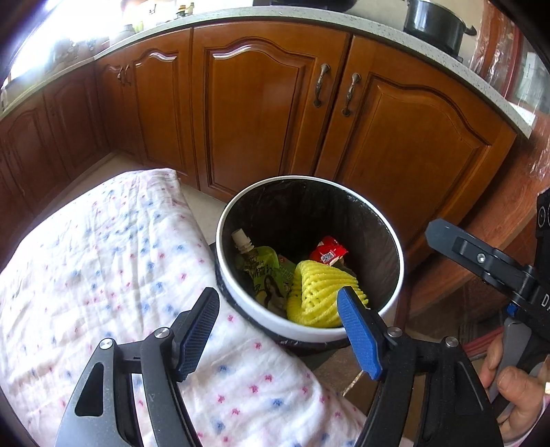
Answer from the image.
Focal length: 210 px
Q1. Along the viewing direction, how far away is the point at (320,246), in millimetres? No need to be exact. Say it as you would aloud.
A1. three hundred two millimetres

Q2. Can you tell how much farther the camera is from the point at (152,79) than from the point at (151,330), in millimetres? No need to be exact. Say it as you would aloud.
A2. four hundred millimetres

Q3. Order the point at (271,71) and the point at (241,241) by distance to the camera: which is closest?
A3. the point at (241,241)

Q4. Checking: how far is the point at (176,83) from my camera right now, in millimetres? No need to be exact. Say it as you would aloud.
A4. five hundred forty-two millimetres

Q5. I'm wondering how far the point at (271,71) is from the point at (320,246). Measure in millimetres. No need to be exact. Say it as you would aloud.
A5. four hundred thirty-two millimetres

